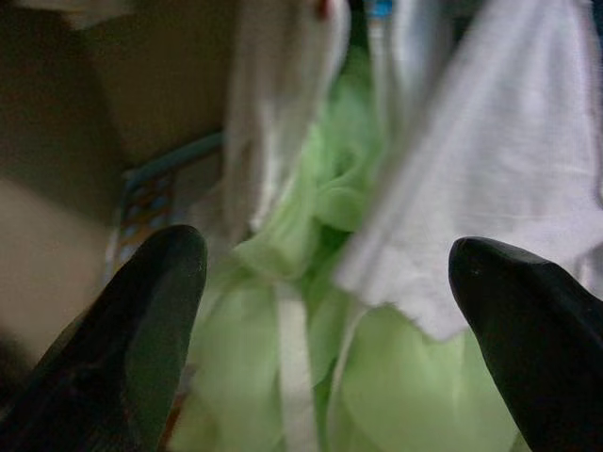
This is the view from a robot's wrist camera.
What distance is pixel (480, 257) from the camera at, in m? Approx. 0.085 meters.
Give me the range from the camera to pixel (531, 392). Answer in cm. Approx. 7.2 centimeters.
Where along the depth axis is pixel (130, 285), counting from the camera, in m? Approx. 0.070 meters.
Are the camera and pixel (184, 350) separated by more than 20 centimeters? No.
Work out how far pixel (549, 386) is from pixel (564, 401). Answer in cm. Approx. 0.4 centimeters.
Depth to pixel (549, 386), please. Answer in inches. Approx. 2.7 inches.
